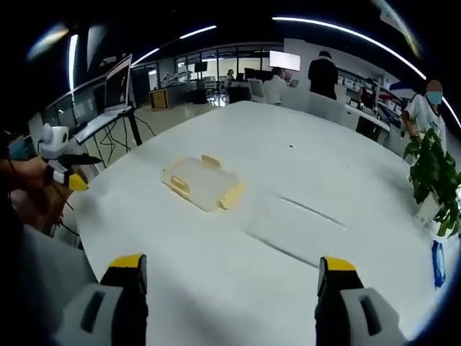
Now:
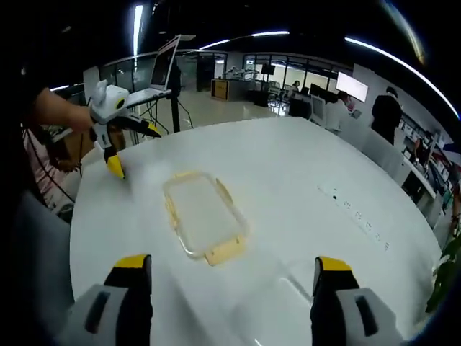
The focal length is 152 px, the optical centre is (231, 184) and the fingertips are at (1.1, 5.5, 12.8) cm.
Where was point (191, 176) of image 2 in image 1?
[181, 161]
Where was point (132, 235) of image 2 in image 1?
[152, 220]
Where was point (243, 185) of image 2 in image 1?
[222, 156]
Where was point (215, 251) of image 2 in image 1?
[225, 197]
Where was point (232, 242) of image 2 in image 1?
[233, 188]
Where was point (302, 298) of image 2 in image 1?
[297, 207]
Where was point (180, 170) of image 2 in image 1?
[167, 163]
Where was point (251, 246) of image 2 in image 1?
[247, 187]
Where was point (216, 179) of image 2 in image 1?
[201, 157]
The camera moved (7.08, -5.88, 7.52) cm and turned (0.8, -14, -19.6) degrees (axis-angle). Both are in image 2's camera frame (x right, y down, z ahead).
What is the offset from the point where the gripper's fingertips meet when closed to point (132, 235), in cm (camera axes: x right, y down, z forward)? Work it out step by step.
Same point in image 1: (152, 220)
Lens distortion: too large to triangulate
Estimated depth ≈ 20.6 cm
Right of the camera ≈ -16.8 cm
Down from the camera ≈ 8.6 cm
Offset = (right, down, depth) − fingertips = (-16.8, 8.6, 20.6) − (1.1, 5.5, 12.8) = (-17.9, 3.1, 7.8) cm
Between the fingers? no
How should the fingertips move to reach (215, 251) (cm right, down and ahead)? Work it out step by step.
Same point in image 1: (225, 197)
Lens distortion: too large to triangulate
Estimated depth ≈ 20.4 cm
Right of the camera ≈ -2.3 cm
Down from the camera ≈ 9.7 cm
Offset = (right, down, depth) − fingertips = (-2.3, 9.7, 20.4) − (1.1, 5.5, 12.8) = (-3.4, 4.2, 7.6) cm
Between the fingers? no
